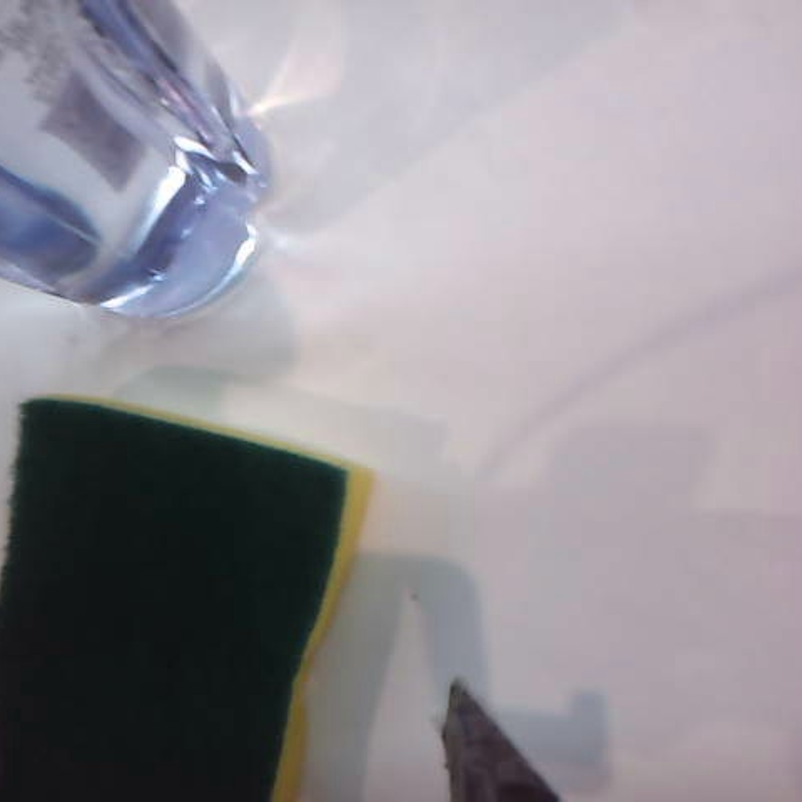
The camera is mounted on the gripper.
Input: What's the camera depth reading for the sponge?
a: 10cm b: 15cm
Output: b: 15cm
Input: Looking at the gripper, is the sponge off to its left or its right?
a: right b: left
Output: b: left
